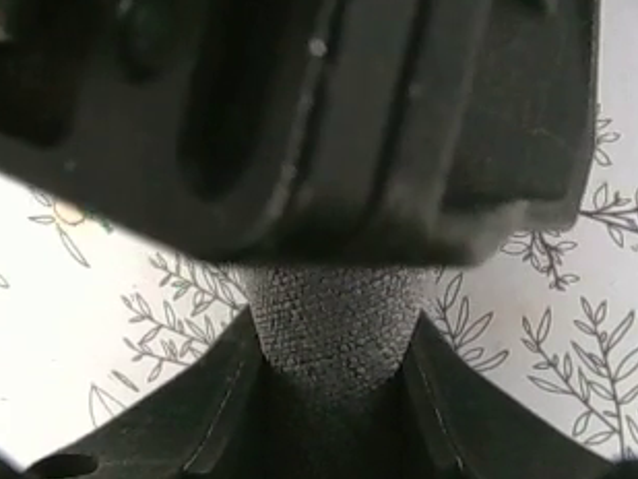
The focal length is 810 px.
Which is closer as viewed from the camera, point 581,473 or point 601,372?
point 581,473

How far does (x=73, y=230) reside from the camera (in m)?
0.18

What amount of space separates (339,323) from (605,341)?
0.221 ft

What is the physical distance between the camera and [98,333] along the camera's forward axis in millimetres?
192

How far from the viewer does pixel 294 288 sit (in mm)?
109

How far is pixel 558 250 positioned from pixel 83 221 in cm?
10.3

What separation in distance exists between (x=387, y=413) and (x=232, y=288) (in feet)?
0.23

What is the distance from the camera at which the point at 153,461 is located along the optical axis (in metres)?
0.08

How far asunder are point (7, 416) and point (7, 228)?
0.167 ft

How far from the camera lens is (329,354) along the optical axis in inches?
4.35

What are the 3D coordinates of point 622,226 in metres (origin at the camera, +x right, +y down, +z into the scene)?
(0.055, -0.002, 0.145)

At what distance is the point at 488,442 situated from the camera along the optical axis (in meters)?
0.08

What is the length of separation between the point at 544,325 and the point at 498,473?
0.09 meters

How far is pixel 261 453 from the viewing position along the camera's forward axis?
11.1cm

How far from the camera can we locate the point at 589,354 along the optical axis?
0.505 feet

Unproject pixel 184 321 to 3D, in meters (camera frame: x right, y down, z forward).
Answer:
(-0.030, 0.018, 0.182)

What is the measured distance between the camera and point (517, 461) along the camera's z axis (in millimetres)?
76

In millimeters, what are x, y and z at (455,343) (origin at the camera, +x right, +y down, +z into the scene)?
(27, 21, 163)

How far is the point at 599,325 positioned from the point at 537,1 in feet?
0.29
